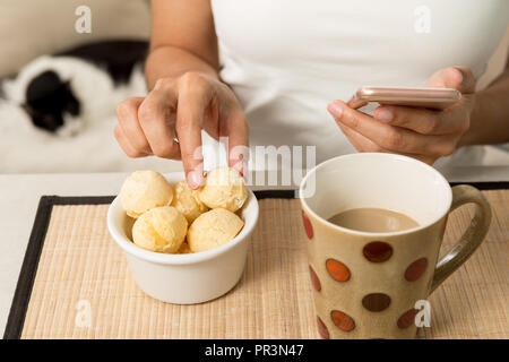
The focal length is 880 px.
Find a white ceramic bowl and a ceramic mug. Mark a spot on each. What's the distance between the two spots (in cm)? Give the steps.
White ceramic bowl: at (188, 266), depth ≈ 58.8 cm
Ceramic mug: at (381, 259), depth ≈ 51.7 cm
Offset in the image plane ≈ 11.9 cm
Depth offset = 58.8 - 51.7 = 7.1 cm
Total distance = √(offset in the image plane² + depth offset²) = √(11.9² + 7.1²) = 13.9 cm
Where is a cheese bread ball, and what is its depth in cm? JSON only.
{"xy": [213, 230], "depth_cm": 59.5}
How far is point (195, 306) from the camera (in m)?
0.620
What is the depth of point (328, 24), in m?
0.810
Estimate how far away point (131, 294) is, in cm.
62.8
